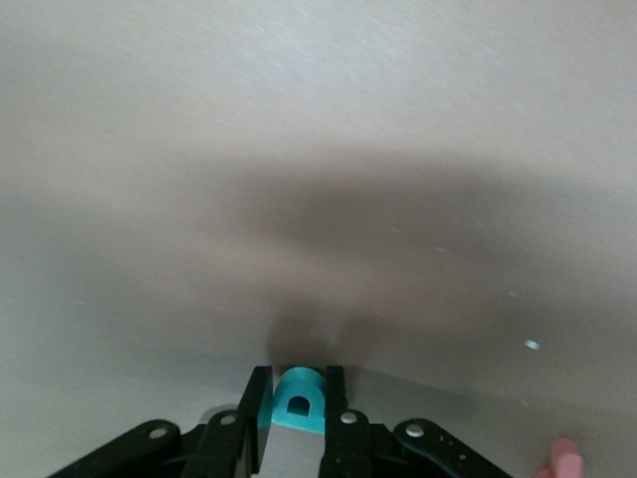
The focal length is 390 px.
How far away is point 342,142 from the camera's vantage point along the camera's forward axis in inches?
5.19

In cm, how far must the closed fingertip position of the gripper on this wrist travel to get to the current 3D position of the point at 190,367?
4.8

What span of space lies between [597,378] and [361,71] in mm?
148

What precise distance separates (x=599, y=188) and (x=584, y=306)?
4.4cm

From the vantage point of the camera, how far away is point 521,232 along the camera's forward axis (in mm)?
135

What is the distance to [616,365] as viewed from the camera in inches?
5.83

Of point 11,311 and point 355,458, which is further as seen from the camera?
point 11,311

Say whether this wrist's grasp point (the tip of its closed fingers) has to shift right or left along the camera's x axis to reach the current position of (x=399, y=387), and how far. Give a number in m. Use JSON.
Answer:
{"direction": "right", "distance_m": 0.043}

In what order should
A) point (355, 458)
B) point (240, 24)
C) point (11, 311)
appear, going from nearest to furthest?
point (355, 458) < point (240, 24) < point (11, 311)

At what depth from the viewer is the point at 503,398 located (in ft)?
0.517

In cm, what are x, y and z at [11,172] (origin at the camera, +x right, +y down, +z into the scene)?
(-11.9, -2.7, 14.7)

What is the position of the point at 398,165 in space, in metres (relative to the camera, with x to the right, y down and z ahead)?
(0.026, -0.027, 0.132)

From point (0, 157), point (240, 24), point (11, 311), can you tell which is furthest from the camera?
point (11, 311)

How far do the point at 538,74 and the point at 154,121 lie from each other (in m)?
0.128

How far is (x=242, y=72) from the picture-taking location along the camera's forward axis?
128 mm

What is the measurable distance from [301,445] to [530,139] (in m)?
0.157

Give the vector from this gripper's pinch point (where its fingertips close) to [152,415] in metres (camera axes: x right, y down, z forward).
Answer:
(-0.069, 0.018, 0.015)

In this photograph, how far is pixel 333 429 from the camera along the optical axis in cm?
11.2

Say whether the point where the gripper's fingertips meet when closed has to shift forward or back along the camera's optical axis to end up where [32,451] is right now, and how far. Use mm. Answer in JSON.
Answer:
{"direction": "forward", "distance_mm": 30}

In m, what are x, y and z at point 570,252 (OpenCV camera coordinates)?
(0.089, 0.003, 0.136)

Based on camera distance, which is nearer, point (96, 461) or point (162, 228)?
point (96, 461)

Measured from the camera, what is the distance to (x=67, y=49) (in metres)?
0.131

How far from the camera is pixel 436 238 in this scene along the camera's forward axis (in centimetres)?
13.9

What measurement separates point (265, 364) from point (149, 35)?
130 mm

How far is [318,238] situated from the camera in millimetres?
143

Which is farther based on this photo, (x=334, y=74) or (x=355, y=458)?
(x=334, y=74)

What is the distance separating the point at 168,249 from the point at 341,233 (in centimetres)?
6.8
